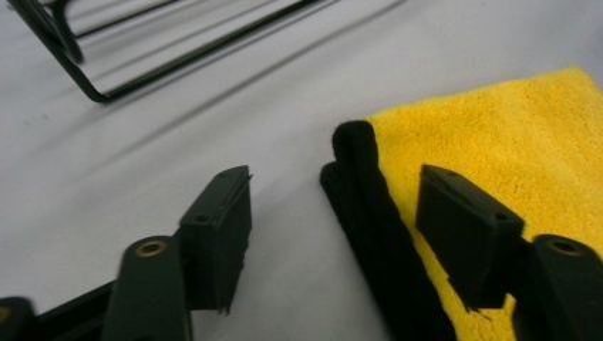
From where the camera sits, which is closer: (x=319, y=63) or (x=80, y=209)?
(x=80, y=209)

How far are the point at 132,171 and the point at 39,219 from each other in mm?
34

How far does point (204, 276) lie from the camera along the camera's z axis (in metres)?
0.066

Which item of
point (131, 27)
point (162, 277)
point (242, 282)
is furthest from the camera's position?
point (131, 27)

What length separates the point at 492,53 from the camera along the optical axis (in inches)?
7.17

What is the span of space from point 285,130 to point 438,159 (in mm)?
66

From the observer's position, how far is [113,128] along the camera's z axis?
125 millimetres

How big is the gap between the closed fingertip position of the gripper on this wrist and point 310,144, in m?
0.031

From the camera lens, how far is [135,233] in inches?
4.35

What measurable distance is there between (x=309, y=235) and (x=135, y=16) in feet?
0.443

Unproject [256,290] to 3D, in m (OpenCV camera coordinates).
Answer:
(-0.016, 0.042, 0.109)

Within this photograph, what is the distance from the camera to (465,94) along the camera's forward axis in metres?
0.149

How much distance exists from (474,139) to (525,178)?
2.7 centimetres

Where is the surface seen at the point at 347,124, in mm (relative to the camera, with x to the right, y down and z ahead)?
(17, -18, 117)

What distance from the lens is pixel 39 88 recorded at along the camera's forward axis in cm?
12.7

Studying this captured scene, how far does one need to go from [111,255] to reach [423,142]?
13.0cm

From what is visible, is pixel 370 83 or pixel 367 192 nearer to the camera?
pixel 367 192

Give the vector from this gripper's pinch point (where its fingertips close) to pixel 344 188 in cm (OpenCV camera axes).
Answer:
(0.8, 0.0, 1.3)

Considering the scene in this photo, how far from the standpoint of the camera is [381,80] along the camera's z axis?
0.159 metres

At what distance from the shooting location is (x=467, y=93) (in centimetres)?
15.0

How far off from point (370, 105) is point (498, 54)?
0.097 m

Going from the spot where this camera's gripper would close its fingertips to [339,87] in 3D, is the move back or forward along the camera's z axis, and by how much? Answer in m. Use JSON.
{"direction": "forward", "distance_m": 0.039}

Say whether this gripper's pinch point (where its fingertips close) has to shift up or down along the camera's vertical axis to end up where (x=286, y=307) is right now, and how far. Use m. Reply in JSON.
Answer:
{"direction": "down", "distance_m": 0.041}

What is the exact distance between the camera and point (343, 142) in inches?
4.62

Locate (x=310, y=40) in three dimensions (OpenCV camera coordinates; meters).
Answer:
(0.005, -0.069, 0.163)

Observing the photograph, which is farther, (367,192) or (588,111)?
(588,111)

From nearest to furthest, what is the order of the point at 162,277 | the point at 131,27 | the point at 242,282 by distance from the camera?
the point at 162,277, the point at 242,282, the point at 131,27
